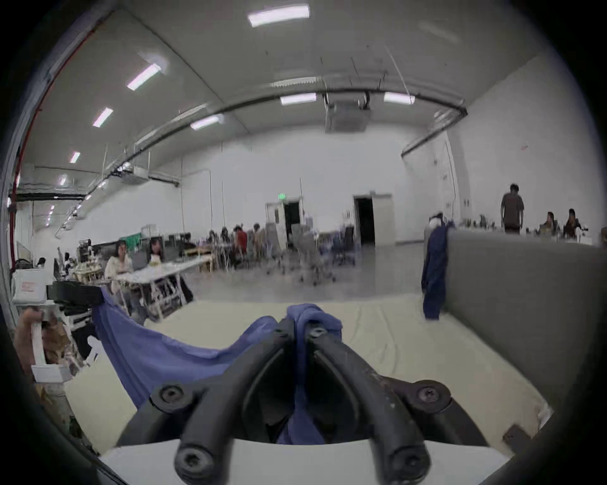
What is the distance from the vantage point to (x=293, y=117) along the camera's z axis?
6006 millimetres

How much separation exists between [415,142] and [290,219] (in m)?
6.49

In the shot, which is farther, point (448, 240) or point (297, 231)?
point (297, 231)

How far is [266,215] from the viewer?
723.7 cm

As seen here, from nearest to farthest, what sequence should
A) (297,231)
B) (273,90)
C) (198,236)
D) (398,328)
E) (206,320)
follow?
(398,328) < (206,320) < (297,231) < (273,90) < (198,236)

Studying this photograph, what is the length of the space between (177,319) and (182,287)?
1.77 meters

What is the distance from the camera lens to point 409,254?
486.2 centimetres

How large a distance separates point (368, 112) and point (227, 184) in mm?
6409

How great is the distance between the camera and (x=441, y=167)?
581.2 cm

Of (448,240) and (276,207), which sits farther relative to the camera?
(276,207)

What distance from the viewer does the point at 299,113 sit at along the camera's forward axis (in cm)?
576.0

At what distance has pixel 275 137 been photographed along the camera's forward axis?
22.519 ft

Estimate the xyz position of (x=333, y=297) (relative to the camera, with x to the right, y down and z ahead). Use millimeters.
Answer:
(446, 818, 2568)

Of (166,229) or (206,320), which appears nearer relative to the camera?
(206,320)

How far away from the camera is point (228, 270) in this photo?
490.1 centimetres

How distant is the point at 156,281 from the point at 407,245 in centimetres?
763.5

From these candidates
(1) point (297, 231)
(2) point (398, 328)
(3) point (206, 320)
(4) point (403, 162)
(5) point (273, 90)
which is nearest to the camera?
(2) point (398, 328)

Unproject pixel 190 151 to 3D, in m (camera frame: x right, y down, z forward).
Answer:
(-5.696, -4.612, 7.105)

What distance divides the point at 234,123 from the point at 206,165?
2.93m

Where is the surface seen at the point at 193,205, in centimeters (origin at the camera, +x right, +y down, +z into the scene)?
(-528.2, -179.5, 750.0)

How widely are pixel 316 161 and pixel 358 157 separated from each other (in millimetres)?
1750

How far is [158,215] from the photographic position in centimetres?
776.2

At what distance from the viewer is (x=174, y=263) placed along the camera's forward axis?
77.03 inches
